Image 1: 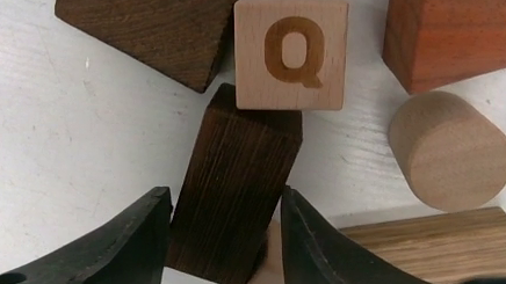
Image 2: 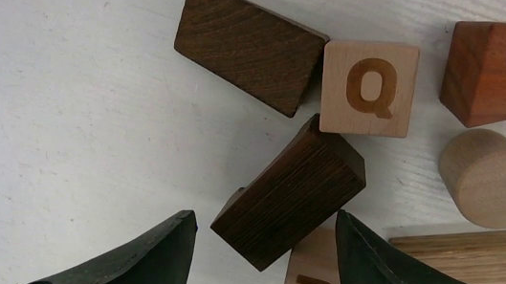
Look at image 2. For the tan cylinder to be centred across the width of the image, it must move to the left.
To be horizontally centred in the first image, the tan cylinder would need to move left.
